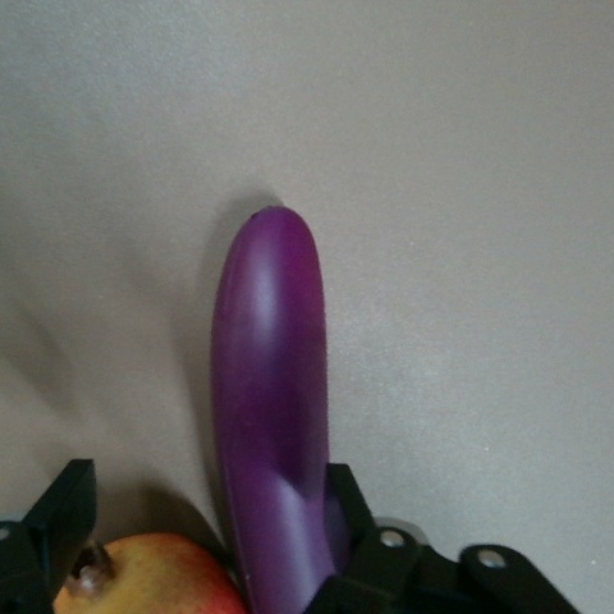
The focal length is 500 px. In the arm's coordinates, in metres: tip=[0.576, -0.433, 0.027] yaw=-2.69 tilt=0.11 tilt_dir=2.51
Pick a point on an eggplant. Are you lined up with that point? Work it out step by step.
Eggplant: pixel (269, 384)
Where the gripper would land: (210, 459)
Error right in the picture ~ 0.018 m
Error up in the picture ~ 0.044 m
Picture right, in the arm's axes = (cos(yaw), sin(yaw)) = (cos(-2.69), sin(-2.69)) = (-0.900, -0.436)
Picture up, in the arm's axes = (-sin(yaw), cos(yaw)) = (0.436, -0.900)
Move = error right * picture right + error up * picture up = 0.018 * (-0.900, -0.436) + 0.044 * (0.436, -0.900) = (0.003, -0.047) m
Target = tip + move = (0.576, -0.433) + (0.003, -0.047) = (0.579, -0.480) m
Distance to move = sqrt(0.003**2 + (-0.047)**2) = 0.047 m
Lined up (within 0.02 m)? 0.047 >= 0.02, so no
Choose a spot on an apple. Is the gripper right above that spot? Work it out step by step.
Apple: pixel (154, 578)
Where the gripper would land: (210, 459)
Error right in the picture ~ -0.019 m
Error up in the picture ~ -0.022 m
Picture right, in the arm's axes = (cos(yaw), sin(yaw)) = (cos(-2.69), sin(-2.69)) = (-0.900, -0.436)
Picture up, in the arm's axes = (-sin(yaw), cos(yaw)) = (0.436, -0.900)
Move = error right * picture right + error up * picture up = -0.019 * (-0.900, -0.436) + (-0.022) * (0.436, -0.900) = (0.008, 0.028) m
Target = tip + move = (0.576, -0.433) + (0.008, 0.028) = (0.584, -0.405) m
Distance to move = sqrt(0.008**2 + 0.028**2) = 0.029 m
Lined up (within 0.02 m)? 0.029 >= 0.02, so no
